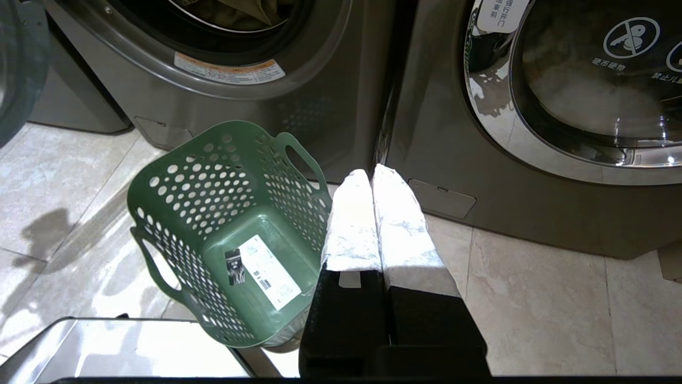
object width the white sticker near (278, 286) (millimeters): 71
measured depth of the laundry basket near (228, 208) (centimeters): 85.2
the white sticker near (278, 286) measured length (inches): 7.6
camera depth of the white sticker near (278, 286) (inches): 32.8
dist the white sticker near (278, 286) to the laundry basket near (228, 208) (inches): 9.0
